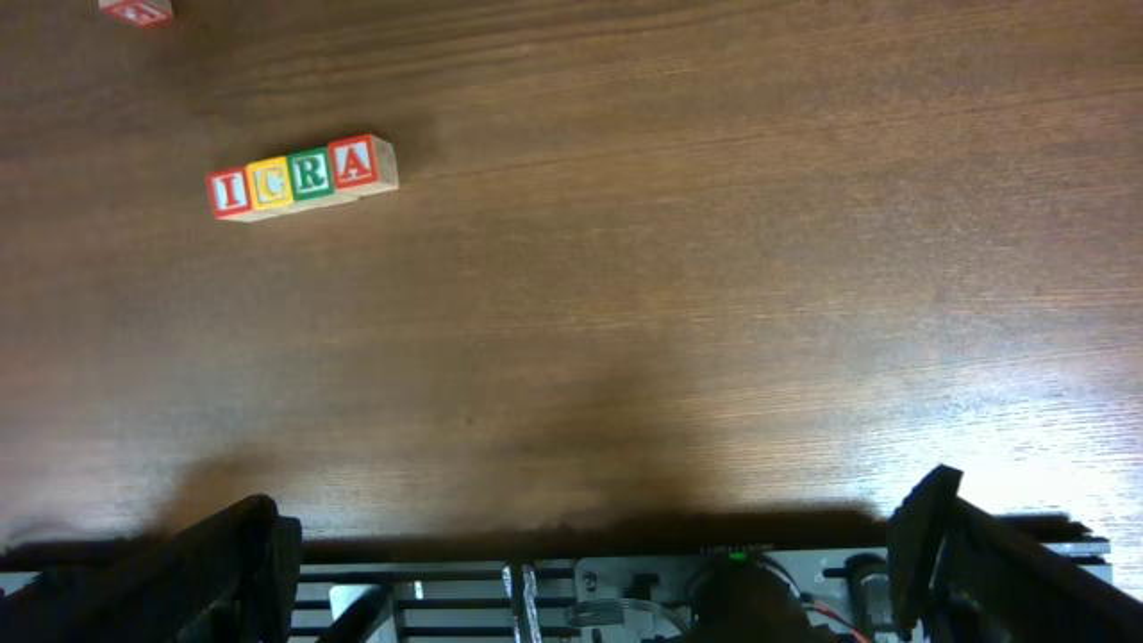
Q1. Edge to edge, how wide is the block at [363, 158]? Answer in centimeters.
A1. 3.8 centimeters

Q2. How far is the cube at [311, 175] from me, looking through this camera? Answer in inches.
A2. 14.5 inches

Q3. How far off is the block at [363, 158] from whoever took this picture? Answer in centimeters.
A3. 36.1 centimeters

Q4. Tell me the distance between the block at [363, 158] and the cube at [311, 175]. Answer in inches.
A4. 1.5 inches

